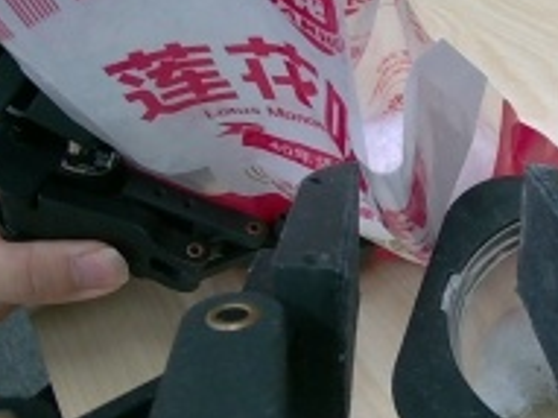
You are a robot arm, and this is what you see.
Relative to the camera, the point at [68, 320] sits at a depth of 31 cm.
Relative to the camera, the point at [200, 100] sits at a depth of 17 cm.
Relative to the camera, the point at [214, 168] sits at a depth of 20 cm.
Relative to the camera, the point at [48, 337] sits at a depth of 31 cm.
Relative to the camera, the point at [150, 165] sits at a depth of 20 cm.
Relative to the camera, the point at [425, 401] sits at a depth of 13 cm.
